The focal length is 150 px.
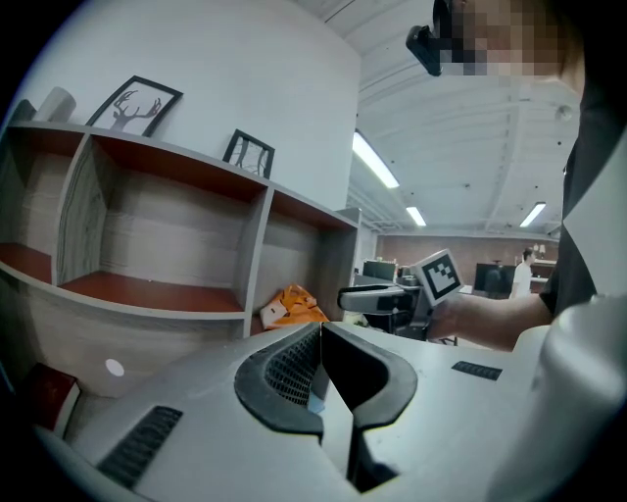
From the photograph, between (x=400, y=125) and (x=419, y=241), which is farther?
(x=419, y=241)

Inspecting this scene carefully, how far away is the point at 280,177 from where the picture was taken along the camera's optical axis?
370 mm

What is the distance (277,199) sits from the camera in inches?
10.72

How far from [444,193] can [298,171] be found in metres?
3.488

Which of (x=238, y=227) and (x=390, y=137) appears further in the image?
(x=390, y=137)

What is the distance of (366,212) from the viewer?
4.012 m

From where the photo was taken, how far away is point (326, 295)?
1.403 ft

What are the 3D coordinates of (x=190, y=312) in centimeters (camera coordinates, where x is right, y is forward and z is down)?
(-17.1, 15.6, 8.4)

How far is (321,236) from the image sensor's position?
1.570ft

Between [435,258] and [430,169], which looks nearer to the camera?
[435,258]

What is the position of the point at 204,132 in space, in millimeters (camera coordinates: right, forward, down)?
(-253, 230, -264)

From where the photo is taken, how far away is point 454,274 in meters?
0.169

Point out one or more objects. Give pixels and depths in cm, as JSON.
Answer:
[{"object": "pack", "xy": [291, 306], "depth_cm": 30.0}]

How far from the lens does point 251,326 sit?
283 millimetres

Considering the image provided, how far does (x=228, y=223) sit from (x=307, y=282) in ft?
0.912

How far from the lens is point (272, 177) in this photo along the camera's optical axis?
0.355m

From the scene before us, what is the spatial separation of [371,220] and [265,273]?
450.7cm

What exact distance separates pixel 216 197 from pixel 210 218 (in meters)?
0.047
